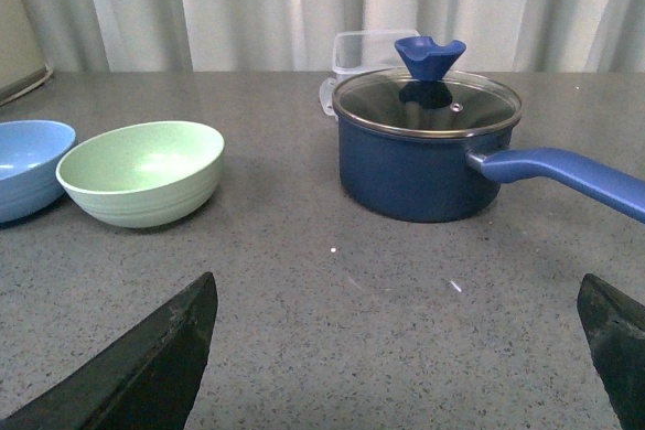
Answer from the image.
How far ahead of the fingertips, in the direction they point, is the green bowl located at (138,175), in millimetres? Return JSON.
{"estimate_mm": 300}

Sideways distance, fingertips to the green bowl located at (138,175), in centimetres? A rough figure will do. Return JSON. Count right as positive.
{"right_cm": -22}

